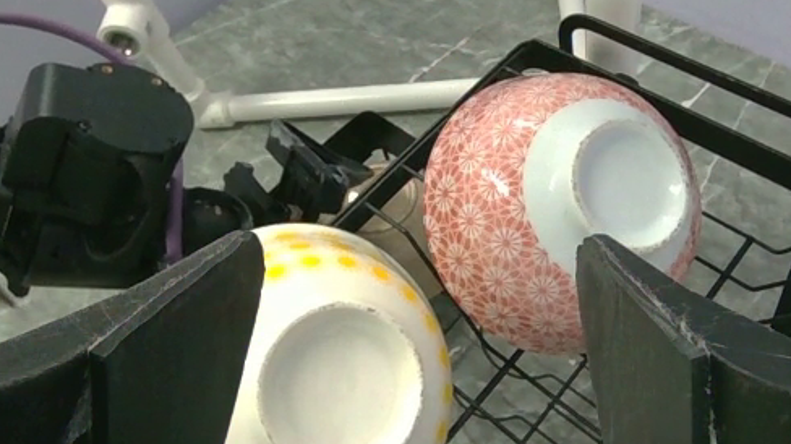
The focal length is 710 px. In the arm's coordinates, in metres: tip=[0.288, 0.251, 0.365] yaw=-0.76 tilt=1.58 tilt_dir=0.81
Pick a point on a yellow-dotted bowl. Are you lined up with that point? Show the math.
Yellow-dotted bowl: pixel (344, 397)
Going straight down, the gripper lands: below the image
Error right in the image: about -0.039 m
Error up in the image: about 0.002 m
Image right, in the arm's axes = (cos(yaw), sin(yaw)) = (cos(-0.76), sin(-0.76)) = (0.725, -0.689)
Image up, in the arm's axes = (-sin(yaw), cos(yaw)) = (0.689, 0.725)
Move = error right * image right + error up * image up = -0.039 * (0.725, -0.689) + 0.002 * (0.689, 0.725) = (-0.027, 0.028) m
Target = tip + move = (0.288, 0.251) + (-0.027, 0.028) = (0.261, 0.279) m
Length of the move = sqrt((-0.027)^2 + 0.028^2) = 0.039 m
Lined up (within 0.02 m)? 0.039 >= 0.02, so no
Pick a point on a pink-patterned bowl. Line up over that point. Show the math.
Pink-patterned bowl: pixel (560, 162)
Going straight down, the gripper lands: below the image
Error right in the image: about 0.035 m
Error up in the image: about 0.072 m
Image right, in the arm's axes = (cos(yaw), sin(yaw)) = (cos(-0.76), sin(-0.76)) = (0.725, -0.689)
Image up, in the arm's axes = (-sin(yaw), cos(yaw)) = (0.689, 0.725)
Move = error right * image right + error up * image up = 0.035 * (0.725, -0.689) + 0.072 * (0.689, 0.725) = (0.075, 0.028) m
Target = tip + move = (0.288, 0.251) + (0.075, 0.028) = (0.363, 0.279) m
Length of the move = sqrt(0.075^2 + 0.028^2) = 0.080 m
Already lined up (within 0.02 m)? 0.080 >= 0.02, so no
